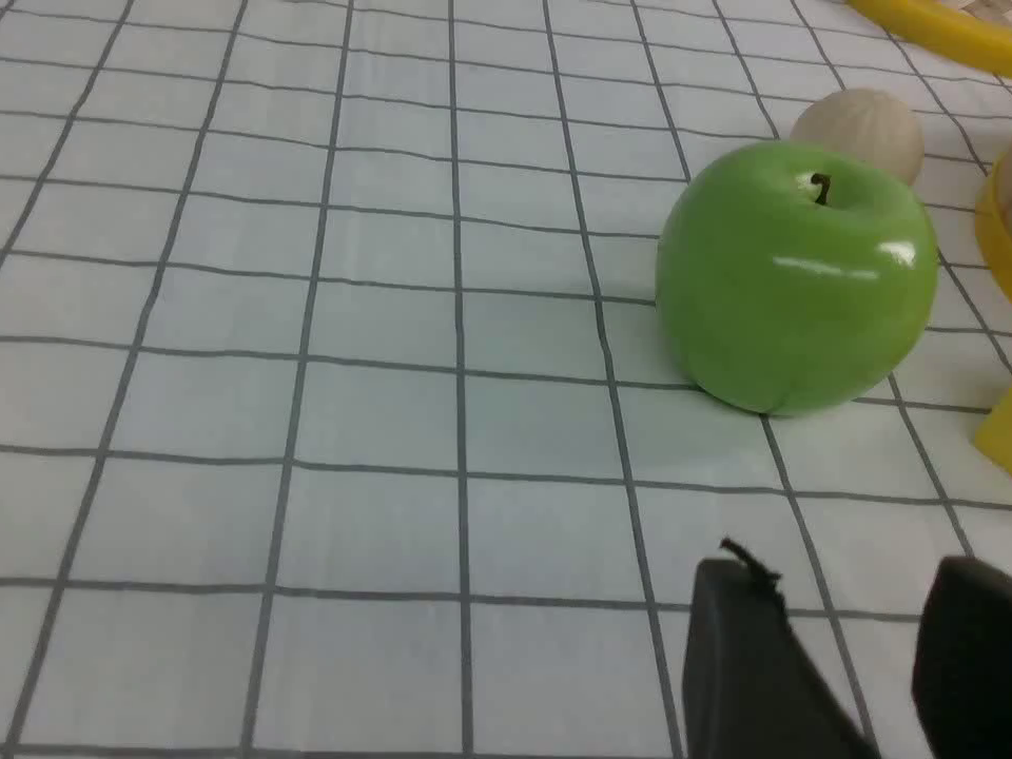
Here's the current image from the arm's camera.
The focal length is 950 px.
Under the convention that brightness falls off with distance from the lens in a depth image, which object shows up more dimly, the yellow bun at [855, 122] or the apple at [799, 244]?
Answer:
the yellow bun
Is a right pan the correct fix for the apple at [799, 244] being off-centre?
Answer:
yes
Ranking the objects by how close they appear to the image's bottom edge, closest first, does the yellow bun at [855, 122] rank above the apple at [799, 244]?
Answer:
no
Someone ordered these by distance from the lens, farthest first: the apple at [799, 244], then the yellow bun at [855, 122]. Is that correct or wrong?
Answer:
wrong
